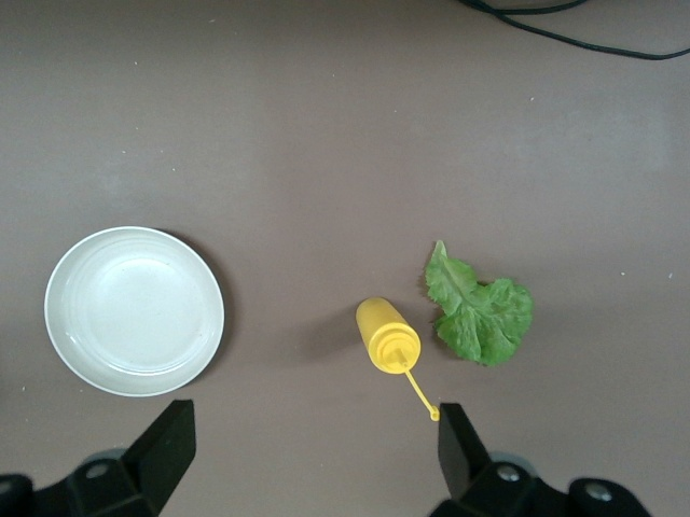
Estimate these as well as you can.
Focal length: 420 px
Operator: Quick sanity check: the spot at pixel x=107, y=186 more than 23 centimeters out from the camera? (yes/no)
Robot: Yes.
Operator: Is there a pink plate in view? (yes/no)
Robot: No.
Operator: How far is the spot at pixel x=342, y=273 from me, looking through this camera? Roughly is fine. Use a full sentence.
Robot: In camera coordinates, the spot at pixel x=342, y=273 has a depth of 50 centimeters.
